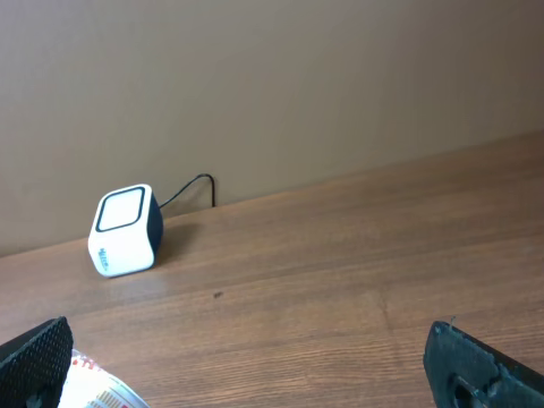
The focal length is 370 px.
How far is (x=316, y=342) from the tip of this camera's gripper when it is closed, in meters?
0.26

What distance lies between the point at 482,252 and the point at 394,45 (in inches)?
12.80

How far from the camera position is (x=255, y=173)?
630mm

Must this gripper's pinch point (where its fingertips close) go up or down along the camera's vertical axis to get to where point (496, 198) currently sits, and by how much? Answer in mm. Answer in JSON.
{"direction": "up", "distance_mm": 41}

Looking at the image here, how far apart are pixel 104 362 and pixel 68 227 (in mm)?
388

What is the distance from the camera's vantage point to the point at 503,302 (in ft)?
1.06

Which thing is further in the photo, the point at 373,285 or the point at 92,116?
the point at 92,116

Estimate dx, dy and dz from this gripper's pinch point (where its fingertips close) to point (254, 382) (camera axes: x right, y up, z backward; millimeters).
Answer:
(-9, -115, -211)

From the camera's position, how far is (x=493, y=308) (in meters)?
0.32

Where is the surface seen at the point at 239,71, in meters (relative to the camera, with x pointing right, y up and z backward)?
(-0.050, 0.201, -0.556)

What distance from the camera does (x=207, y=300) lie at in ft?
1.37

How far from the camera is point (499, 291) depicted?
1.099ft

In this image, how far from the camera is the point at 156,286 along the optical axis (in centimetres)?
46.7

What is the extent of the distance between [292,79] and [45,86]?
390mm

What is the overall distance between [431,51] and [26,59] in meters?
0.61

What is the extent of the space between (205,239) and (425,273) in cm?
30.5

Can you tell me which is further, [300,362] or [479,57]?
[479,57]

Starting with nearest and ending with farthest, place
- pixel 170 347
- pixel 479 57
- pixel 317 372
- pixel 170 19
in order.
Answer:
pixel 317 372 → pixel 170 347 → pixel 170 19 → pixel 479 57

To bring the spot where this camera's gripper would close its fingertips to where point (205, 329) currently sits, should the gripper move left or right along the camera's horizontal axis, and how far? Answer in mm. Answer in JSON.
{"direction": "left", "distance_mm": 62}

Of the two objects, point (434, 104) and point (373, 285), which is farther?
point (434, 104)

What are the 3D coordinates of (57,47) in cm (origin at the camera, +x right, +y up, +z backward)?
(-32.6, 23.8, -53.2)

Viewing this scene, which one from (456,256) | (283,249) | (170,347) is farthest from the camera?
(283,249)

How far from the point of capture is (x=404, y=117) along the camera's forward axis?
1.946ft

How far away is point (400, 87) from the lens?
0.57 metres

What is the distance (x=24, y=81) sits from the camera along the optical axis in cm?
55.2

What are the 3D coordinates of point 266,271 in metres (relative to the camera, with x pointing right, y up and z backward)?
(-0.007, -0.080, -0.440)

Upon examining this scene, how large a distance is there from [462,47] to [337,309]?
1.440 feet
